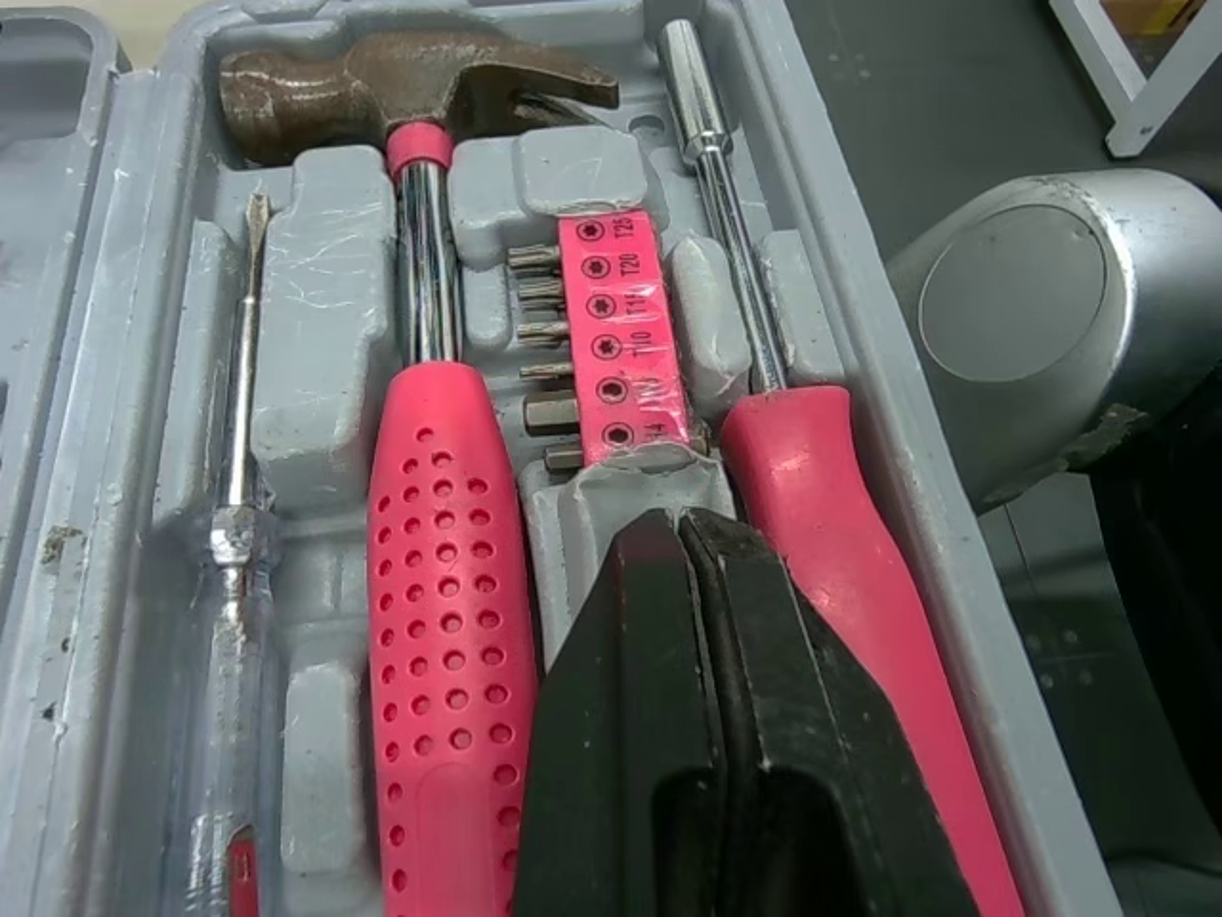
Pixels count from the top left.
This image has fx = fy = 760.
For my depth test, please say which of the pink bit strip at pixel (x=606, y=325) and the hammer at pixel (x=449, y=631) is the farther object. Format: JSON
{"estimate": "pink bit strip"}
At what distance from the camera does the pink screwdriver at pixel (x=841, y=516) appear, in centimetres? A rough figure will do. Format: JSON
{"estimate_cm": 10}
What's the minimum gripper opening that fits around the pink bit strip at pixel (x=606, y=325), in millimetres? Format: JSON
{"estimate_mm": 16}
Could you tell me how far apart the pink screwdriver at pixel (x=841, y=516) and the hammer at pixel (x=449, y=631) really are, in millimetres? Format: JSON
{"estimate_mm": 53}
